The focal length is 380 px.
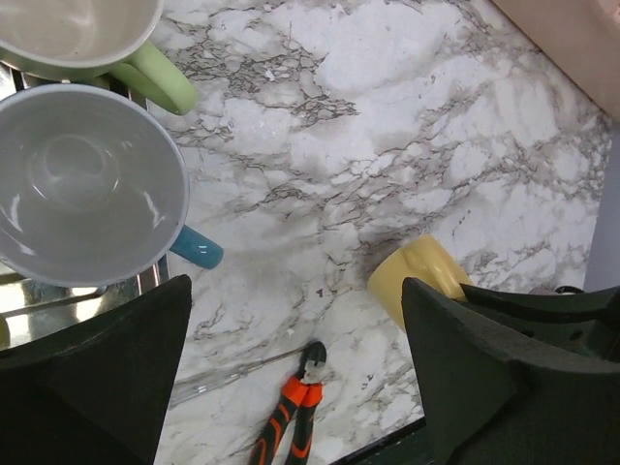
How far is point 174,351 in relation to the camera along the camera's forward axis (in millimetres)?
131

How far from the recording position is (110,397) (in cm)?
9.0

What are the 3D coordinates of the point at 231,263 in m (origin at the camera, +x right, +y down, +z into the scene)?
(-0.067, 0.021, 0.309)

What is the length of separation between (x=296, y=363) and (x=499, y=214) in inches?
13.09

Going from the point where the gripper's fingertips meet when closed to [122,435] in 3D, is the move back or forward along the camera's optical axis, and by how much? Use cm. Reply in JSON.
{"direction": "back", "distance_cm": 5.4}

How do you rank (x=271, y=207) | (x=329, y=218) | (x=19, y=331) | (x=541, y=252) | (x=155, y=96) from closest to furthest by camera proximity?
(x=155, y=96)
(x=19, y=331)
(x=271, y=207)
(x=329, y=218)
(x=541, y=252)

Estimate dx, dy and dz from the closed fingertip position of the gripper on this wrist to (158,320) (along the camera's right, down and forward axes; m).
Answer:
(-0.041, 0.007, -0.032)

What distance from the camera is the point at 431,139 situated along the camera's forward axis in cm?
40.3

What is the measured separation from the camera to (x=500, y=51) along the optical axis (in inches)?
17.13

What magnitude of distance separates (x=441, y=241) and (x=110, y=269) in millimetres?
369

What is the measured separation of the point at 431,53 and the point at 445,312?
35.3cm

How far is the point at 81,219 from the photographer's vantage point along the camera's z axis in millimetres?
229

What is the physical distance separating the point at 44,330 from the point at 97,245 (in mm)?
108

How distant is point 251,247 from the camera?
1.036ft

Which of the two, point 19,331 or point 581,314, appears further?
point 19,331

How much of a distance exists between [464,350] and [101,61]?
16.3 cm

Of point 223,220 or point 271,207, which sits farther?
point 271,207

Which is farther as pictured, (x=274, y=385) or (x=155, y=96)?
(x=274, y=385)

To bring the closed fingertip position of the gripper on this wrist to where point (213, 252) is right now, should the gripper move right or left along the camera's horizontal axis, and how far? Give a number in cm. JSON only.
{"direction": "left", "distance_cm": 4.8}

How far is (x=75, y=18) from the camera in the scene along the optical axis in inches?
8.52

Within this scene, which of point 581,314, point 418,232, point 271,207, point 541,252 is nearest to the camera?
point 581,314

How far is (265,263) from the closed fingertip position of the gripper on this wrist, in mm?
180

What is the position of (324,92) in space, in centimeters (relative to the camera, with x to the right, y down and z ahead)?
(0.9, -12.3, 32.2)

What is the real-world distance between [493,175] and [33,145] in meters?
0.47

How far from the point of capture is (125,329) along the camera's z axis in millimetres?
96

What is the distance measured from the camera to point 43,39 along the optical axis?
211 mm

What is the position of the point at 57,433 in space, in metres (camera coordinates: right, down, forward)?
(-0.049, 0.038, 0.072)
